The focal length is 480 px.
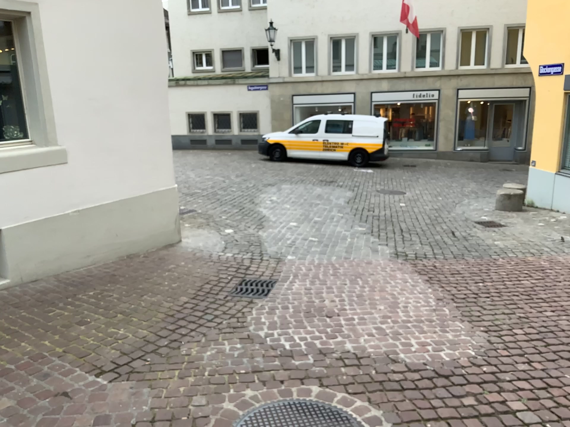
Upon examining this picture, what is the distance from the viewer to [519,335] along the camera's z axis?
3666 mm

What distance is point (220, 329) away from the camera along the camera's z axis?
3.74 m

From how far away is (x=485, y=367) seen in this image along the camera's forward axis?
3.16 meters

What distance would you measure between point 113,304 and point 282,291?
156 centimetres

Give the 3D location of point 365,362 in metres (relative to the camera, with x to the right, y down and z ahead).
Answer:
(0.57, 1.00, 3.22)

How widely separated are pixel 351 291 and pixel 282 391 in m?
1.97

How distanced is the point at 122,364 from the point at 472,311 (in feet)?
9.57

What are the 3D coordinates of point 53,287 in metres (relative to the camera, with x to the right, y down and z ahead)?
(-2.20, 0.71, 4.63)

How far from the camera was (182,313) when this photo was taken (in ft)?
13.3

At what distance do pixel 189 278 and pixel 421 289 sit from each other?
237 cm

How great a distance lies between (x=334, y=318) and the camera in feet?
13.1

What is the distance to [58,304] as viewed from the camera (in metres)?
4.15

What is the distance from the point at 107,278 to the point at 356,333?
269 cm

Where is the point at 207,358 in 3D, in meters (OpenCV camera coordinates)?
(-0.50, 0.99, 3.26)

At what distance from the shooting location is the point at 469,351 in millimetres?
3389

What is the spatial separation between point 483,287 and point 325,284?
1.62 metres

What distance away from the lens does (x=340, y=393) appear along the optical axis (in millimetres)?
2820

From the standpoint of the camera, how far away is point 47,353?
3268 mm
